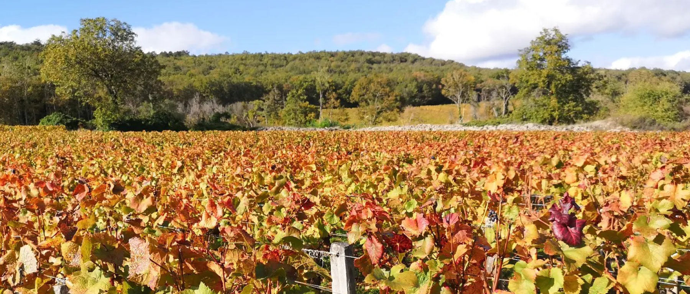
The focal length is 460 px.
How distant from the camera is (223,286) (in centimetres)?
139

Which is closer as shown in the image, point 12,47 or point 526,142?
point 526,142

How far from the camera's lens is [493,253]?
1.59m

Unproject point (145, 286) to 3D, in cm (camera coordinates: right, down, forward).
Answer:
(-59, 41, 136)

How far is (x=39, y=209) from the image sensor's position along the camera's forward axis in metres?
2.12

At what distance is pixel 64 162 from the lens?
5266 mm

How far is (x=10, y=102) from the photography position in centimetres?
3872

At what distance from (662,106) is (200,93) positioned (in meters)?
49.7

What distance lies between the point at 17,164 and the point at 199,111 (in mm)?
37007

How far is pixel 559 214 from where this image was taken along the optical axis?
1.30 m

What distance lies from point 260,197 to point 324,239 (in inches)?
21.0

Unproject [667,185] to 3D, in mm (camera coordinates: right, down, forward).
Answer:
(1471, 176, 2092)

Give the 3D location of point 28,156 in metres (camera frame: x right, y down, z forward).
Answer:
(-5.04, 0.16, 7.30)

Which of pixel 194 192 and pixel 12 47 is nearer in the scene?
pixel 194 192

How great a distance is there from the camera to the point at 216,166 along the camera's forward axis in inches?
170

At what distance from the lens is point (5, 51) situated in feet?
211

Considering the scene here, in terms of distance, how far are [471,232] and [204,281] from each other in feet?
2.96

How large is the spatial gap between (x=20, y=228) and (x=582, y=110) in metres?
36.2

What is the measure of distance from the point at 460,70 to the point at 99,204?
218 feet

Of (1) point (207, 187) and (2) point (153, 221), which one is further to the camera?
(1) point (207, 187)

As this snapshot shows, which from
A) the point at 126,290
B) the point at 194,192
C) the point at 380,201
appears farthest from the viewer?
the point at 194,192

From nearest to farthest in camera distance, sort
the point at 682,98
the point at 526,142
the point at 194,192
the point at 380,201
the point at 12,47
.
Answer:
1. the point at 380,201
2. the point at 194,192
3. the point at 526,142
4. the point at 682,98
5. the point at 12,47

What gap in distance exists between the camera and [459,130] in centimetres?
2048
